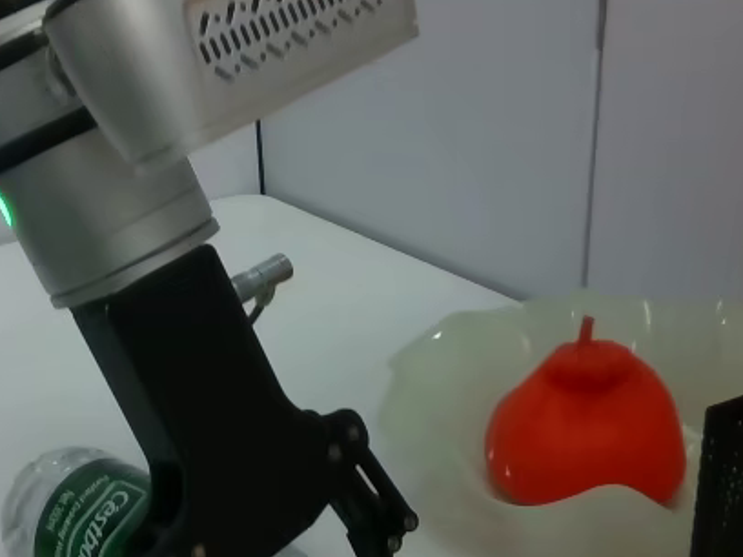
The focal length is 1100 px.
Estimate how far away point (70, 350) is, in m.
0.70
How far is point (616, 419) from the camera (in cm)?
47.6
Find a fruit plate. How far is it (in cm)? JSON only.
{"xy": [452, 374], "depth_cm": 54.5}
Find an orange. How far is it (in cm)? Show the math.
Pixel: (583, 423)
Edge pixels: (494, 410), (676, 412)
Apparent span = √((676 − 494)² + (412 − 410)²) = 182 px
True span ≈ 7.8 cm
Depth = focal length × true span / apparent span = 1100 × 7.8 / 182 = 47.1 cm
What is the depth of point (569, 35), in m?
0.63
